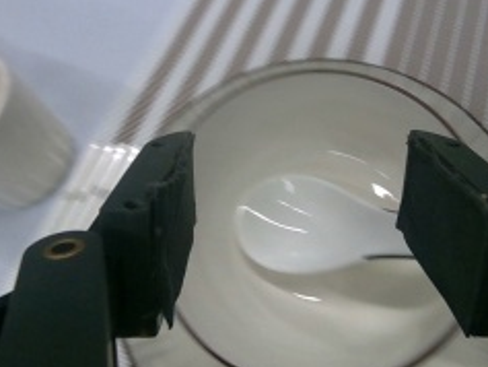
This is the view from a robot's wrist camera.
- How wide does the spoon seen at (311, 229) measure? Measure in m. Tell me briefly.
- A grasp on the spoon seen at (311, 229) requires a jaw opening of about 0.040 m.
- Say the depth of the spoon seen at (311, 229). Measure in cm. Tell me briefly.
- The spoon seen at (311, 229) has a depth from the camera of 18.8 cm.
